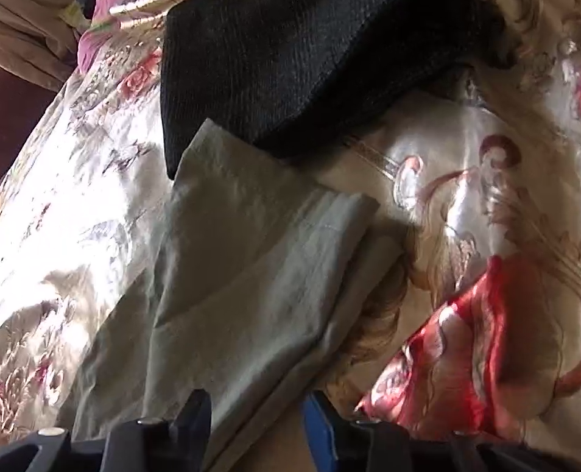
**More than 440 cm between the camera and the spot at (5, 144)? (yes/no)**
No.

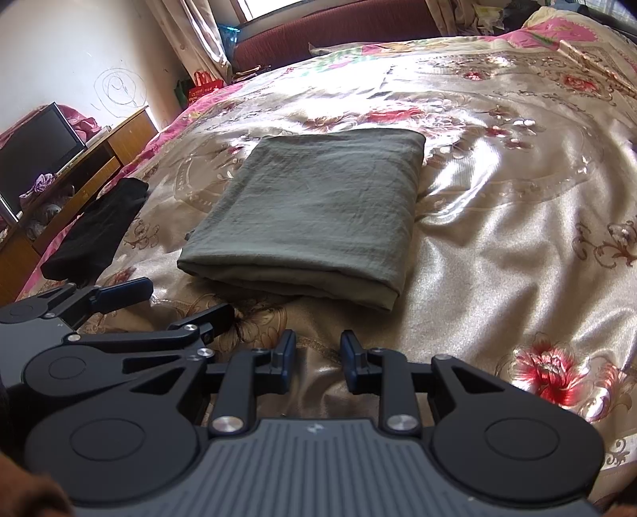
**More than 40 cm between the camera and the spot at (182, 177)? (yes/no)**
Yes.

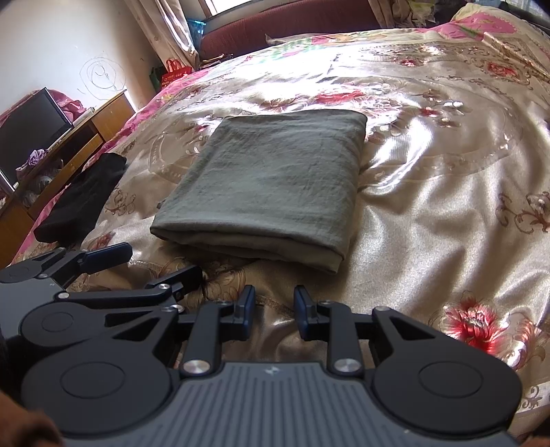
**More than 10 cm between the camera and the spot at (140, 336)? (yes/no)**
No.

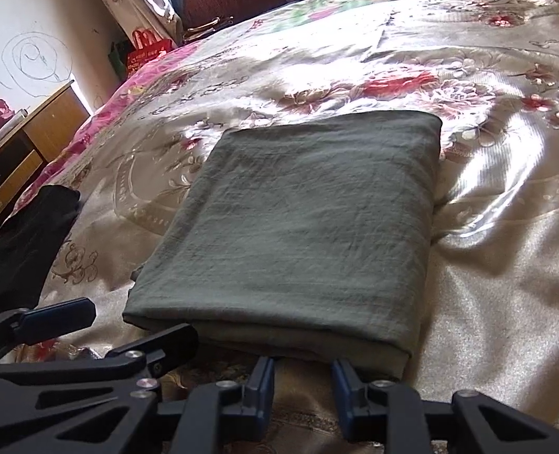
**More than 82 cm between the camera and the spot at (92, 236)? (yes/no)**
No.

